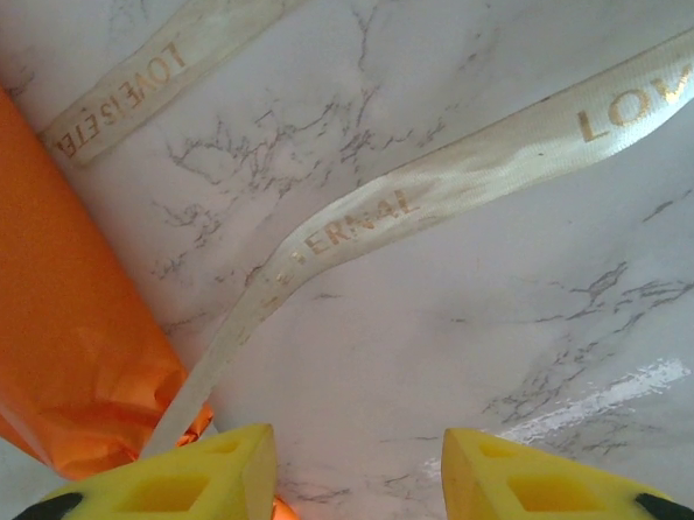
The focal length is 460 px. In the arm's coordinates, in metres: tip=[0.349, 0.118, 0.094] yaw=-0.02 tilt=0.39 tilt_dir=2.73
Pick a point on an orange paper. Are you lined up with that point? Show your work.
Orange paper: at (83, 373)
Where the gripper would land: (442, 312)
Error right in the image ≈ -0.127 m
Error up in the image ≈ -0.026 m
Image right, in the arm's axes = (cos(yaw), sin(yaw)) = (cos(-0.02), sin(-0.02)) = (1.000, -0.020)
Image up, in the arm's axes = (-sin(yaw), cos(yaw)) = (0.020, 1.000)
Move = error right * image right + error up * image up = -0.127 * (1.000, -0.020) + (-0.026) * (0.020, 1.000) = (-0.128, -0.023) m
Goal = tip + move = (0.349, 0.118) + (-0.128, -0.023) = (0.221, 0.095) m
Length of the move = sqrt((-0.128)^2 + (-0.023)^2) = 0.130 m
Lined up (within 0.02 m)? 0.130 >= 0.02, so no
